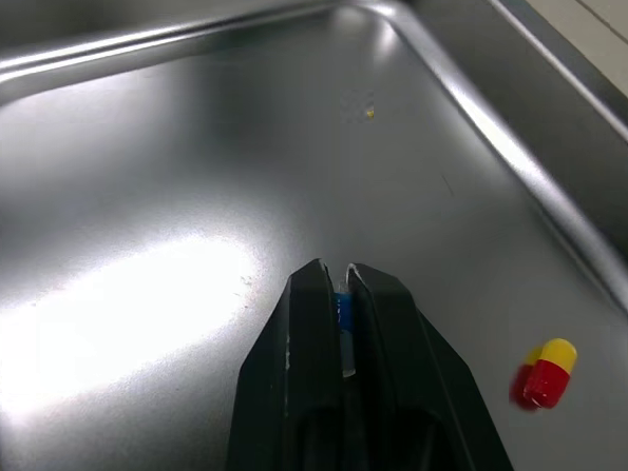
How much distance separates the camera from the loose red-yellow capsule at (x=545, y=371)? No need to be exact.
That's 11 centimetres.
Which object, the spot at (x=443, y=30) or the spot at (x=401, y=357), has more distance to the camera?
My answer is the spot at (x=443, y=30).
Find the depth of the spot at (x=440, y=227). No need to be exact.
The spot at (x=440, y=227) sits about 13 centimetres away.
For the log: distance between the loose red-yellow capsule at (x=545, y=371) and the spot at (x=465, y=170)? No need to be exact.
approx 7 centimetres
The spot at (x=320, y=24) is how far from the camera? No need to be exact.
The camera is 17 centimetres from the spot at (x=320, y=24).
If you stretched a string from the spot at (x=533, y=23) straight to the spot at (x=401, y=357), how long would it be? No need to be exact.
About 14 centimetres apart.
